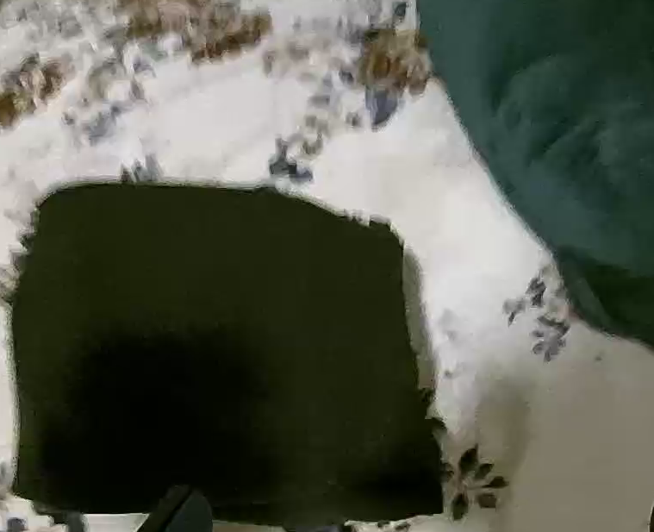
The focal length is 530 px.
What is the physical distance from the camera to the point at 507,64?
0.425 meters

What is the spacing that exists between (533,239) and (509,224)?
0.082ft

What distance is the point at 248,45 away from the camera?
0.609 metres

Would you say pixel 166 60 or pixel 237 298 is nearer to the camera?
pixel 237 298

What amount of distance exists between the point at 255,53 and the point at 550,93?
1.150 ft

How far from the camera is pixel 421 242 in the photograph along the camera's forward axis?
0.443 metres

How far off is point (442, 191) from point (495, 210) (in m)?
0.049

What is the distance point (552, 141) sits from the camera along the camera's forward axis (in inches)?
15.71

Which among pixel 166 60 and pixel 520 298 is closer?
pixel 520 298

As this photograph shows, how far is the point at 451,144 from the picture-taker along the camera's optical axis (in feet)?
1.636

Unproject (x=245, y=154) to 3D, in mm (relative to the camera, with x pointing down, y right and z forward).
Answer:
(-106, -80, 500)

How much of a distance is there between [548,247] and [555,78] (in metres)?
0.146

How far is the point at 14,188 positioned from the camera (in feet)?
1.615

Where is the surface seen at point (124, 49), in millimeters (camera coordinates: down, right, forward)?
(-286, -275, 630)

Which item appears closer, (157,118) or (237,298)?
(237,298)

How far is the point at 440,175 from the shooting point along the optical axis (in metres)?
0.477

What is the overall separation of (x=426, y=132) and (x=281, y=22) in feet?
0.890

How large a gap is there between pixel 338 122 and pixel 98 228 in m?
0.248

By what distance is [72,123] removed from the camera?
54.3cm

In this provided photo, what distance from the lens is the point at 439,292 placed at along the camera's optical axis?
1.379 feet

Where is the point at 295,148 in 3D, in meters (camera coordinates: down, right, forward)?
(-0.111, -0.033, 0.502)
